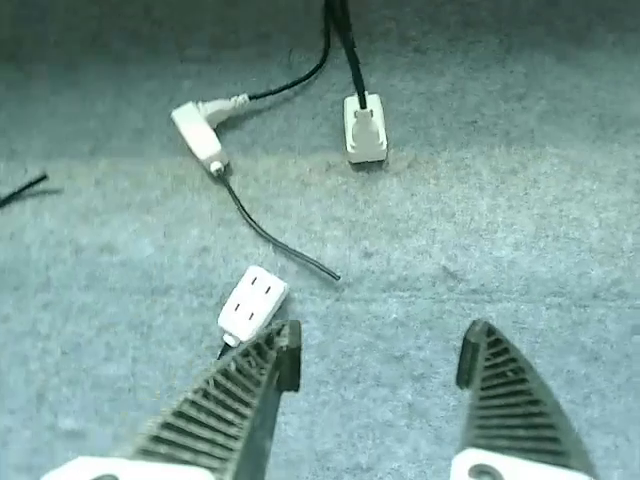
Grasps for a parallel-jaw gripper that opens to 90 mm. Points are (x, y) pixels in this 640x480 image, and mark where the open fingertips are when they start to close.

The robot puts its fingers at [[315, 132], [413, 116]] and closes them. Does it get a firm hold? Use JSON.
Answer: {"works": true}

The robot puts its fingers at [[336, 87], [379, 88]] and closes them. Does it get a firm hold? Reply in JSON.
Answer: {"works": true}

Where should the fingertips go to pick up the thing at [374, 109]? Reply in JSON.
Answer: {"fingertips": [[339, 93], [375, 87]]}

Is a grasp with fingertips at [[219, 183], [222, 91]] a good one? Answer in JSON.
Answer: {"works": true}

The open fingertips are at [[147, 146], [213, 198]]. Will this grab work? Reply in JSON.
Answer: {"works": false, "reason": "misses"}

